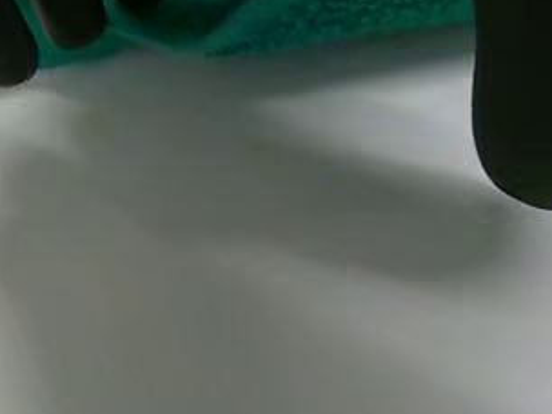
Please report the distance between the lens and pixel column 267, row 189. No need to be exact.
Estimated at 0.21m.
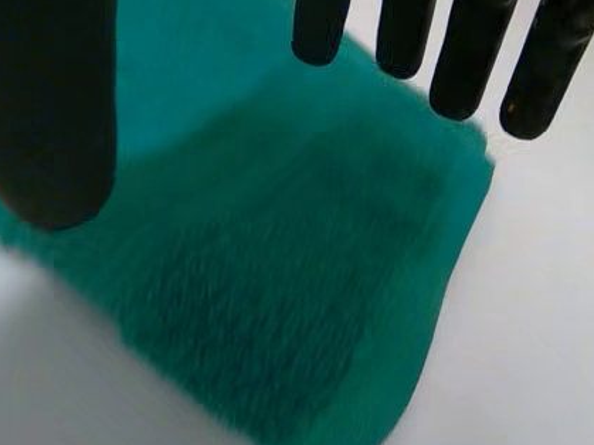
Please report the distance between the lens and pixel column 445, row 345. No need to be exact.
Estimated at 0.21m.
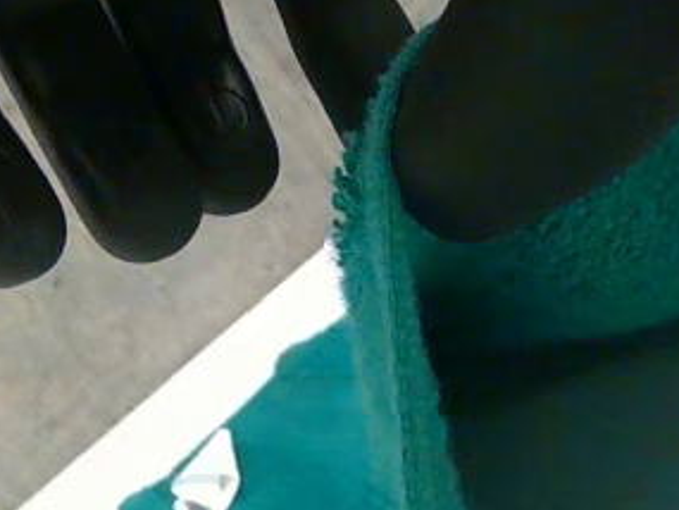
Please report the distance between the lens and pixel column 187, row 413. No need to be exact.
Estimated at 0.58m.
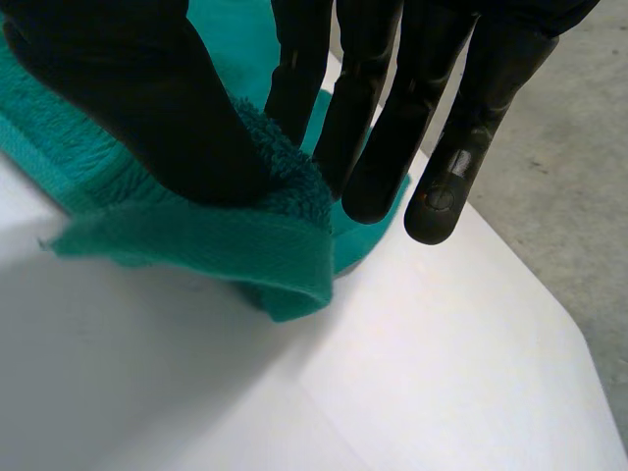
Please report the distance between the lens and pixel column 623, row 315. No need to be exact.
Estimated at 0.57m.
